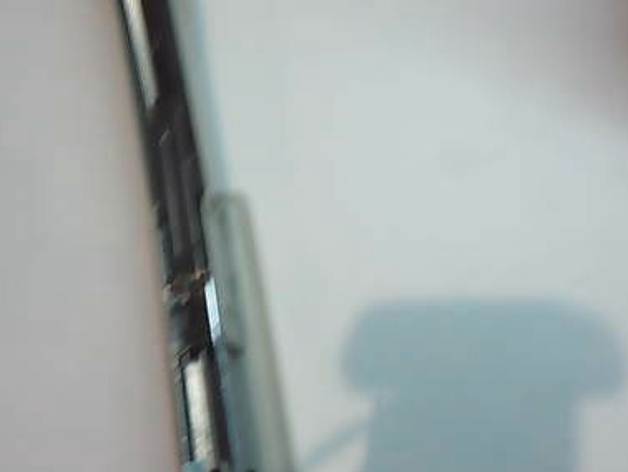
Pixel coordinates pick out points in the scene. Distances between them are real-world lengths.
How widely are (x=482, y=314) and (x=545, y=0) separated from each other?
121 mm

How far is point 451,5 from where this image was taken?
0.943 ft

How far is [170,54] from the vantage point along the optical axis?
0.883ft

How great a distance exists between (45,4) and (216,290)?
16.8 centimetres

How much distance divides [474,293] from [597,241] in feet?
0.144

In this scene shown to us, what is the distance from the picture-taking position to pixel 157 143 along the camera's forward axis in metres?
0.263

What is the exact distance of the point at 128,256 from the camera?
0.935 ft

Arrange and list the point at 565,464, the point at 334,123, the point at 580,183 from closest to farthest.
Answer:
1. the point at 565,464
2. the point at 580,183
3. the point at 334,123

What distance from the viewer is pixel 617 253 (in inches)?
9.92

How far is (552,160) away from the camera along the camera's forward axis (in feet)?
0.866

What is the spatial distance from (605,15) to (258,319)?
0.548 ft

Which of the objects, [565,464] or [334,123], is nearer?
[565,464]

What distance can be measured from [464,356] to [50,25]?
22.1cm

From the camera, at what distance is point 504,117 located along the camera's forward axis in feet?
0.891

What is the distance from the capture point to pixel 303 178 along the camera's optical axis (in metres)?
0.280

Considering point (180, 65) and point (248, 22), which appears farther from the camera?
point (248, 22)

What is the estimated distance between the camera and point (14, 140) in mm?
310

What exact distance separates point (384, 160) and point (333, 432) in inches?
3.83

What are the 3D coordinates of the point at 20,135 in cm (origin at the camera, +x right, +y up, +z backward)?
(-12.1, 4.2, -31.0)

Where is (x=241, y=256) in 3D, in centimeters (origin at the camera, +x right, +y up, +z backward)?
(-2.6, -0.7, -27.0)

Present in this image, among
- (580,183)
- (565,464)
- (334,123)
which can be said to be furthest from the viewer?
(334,123)

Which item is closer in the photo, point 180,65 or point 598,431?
point 598,431

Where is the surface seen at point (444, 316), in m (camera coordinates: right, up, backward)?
(0.044, -0.027, -0.257)
